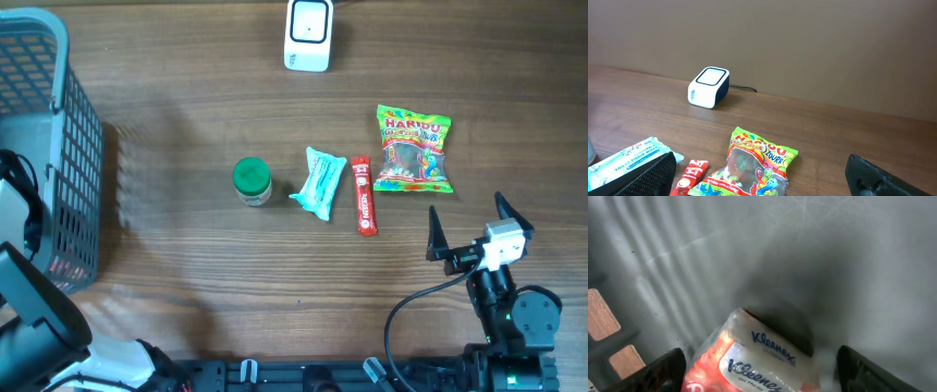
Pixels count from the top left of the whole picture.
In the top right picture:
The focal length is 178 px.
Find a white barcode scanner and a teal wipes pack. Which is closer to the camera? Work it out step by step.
White barcode scanner: at (708, 86), depth ≈ 49.6 cm
Teal wipes pack: at (620, 160), depth ≈ 26.1 cm
Depths: 26.1 < 49.6
Answer: teal wipes pack
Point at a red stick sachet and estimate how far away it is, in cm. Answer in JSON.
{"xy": [689, 177], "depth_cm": 28.2}
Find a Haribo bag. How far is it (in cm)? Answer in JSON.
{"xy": [754, 163], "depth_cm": 29.5}
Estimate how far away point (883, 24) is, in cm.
48.9
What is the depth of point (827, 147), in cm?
40.6
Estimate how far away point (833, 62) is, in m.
0.558
